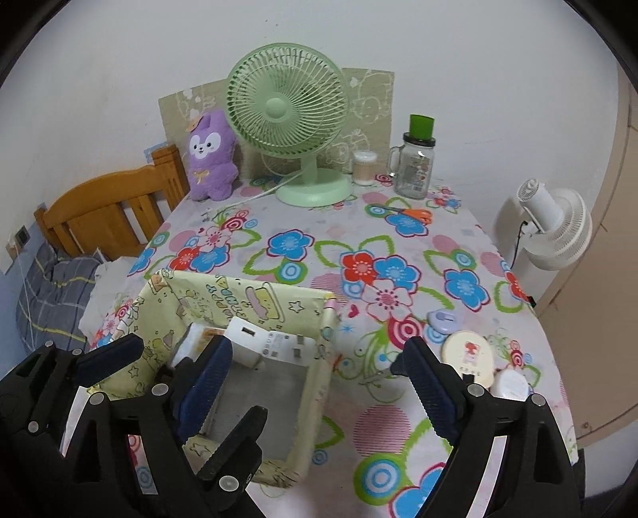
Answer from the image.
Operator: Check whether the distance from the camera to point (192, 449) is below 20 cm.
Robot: Yes.
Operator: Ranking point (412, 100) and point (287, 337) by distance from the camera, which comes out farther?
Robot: Point (412, 100).
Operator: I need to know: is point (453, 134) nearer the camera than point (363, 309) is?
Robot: No.
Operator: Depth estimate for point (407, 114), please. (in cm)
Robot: 49.2 cm.
